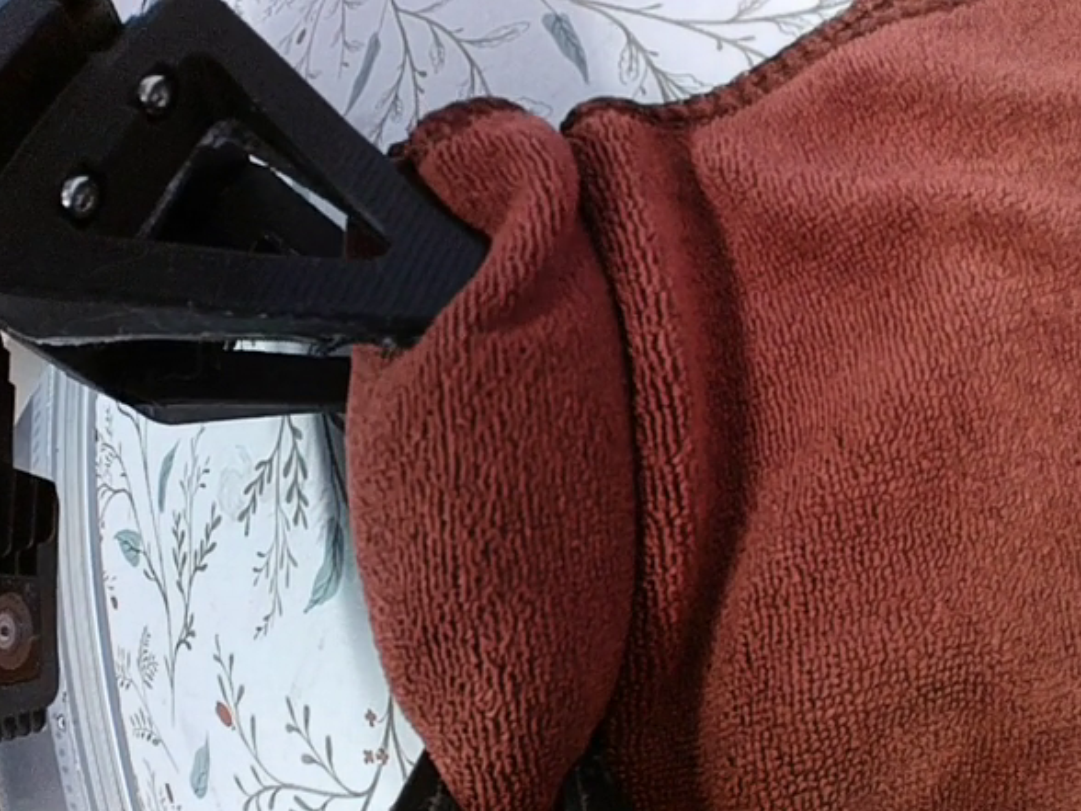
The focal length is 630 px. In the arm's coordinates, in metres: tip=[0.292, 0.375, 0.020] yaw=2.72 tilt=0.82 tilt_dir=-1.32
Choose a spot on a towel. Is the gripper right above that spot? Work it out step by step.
Towel: pixel (717, 486)
Spot straight below the gripper: (511, 755)
Offset right in the image: about 0.033 m
Offset up in the image: about 0.042 m
Image right, in the arm's axes = (cos(yaw), sin(yaw)) = (cos(2.72), sin(2.72)) = (-0.912, 0.409)
Image up, in the arm's axes = (-sin(yaw), cos(yaw)) = (-0.409, -0.912)
Move = offset right * image right + offset up * image up = 0.033 * (-0.912, 0.409) + 0.042 * (-0.409, -0.912) = (-0.047, -0.025) m
Goal = tip + move = (0.292, 0.375) + (-0.047, -0.025) = (0.245, 0.350) m
Length of the move = sqrt((-0.047)^2 + (-0.025)^2) = 0.053 m
Lined up (within 0.02 m)? 0.053 >= 0.02, so no
